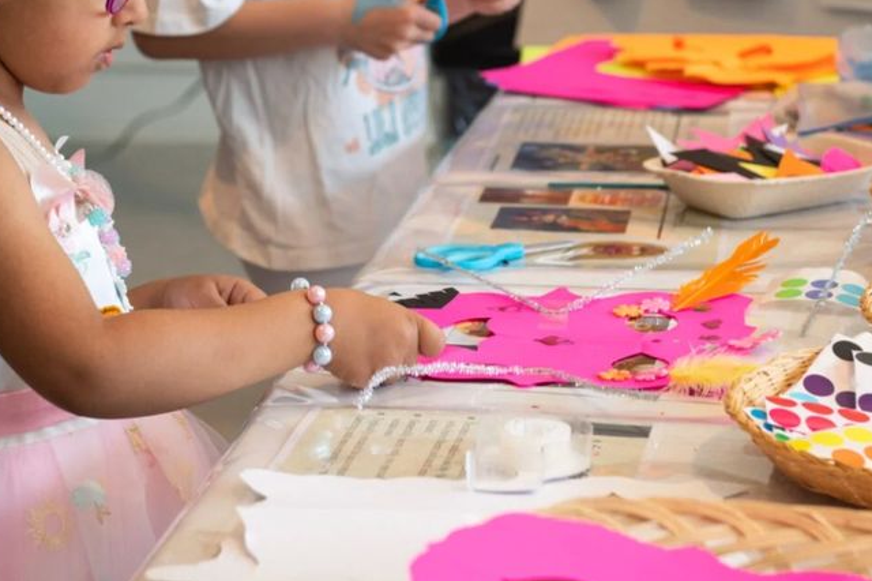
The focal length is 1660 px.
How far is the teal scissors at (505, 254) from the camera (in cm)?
128.9
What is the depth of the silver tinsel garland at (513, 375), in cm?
104.1
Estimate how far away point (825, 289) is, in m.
1.206
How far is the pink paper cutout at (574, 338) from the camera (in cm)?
111.7
